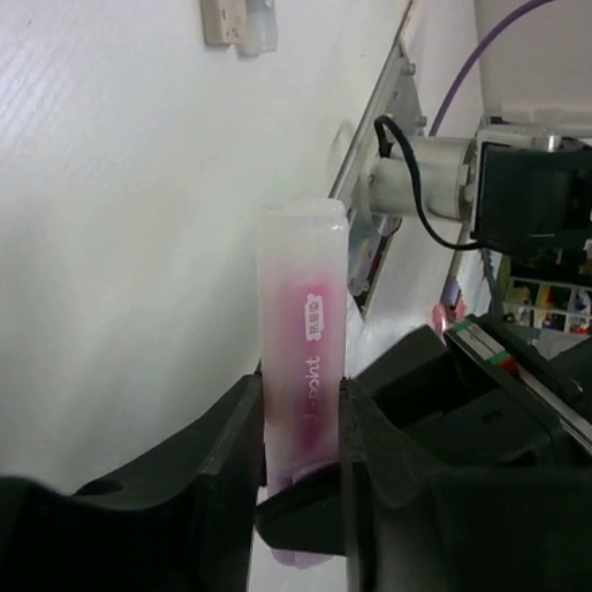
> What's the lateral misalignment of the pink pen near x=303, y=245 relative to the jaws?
Best guess: 0.3 cm to the right.
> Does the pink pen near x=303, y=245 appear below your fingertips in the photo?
No.
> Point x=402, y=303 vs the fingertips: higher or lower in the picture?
In the picture, point x=402, y=303 appears higher than the fingertips.
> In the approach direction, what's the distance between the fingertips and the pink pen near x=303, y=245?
Roughly 1.1 cm ahead of the tips.
